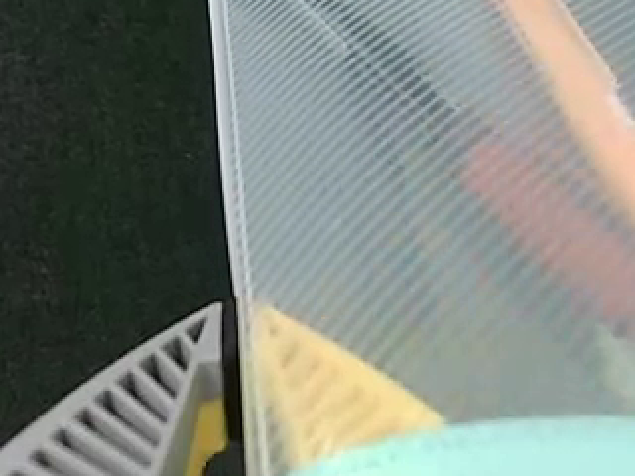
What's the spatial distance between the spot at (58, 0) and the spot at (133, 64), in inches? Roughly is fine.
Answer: 1 inch
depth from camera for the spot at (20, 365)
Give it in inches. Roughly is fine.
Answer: 8 inches
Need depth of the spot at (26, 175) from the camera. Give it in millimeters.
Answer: 200 millimeters
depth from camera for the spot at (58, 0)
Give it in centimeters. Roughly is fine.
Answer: 20 centimeters
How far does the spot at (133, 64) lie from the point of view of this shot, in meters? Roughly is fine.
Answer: 0.20 meters
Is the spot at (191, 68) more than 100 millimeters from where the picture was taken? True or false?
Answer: true
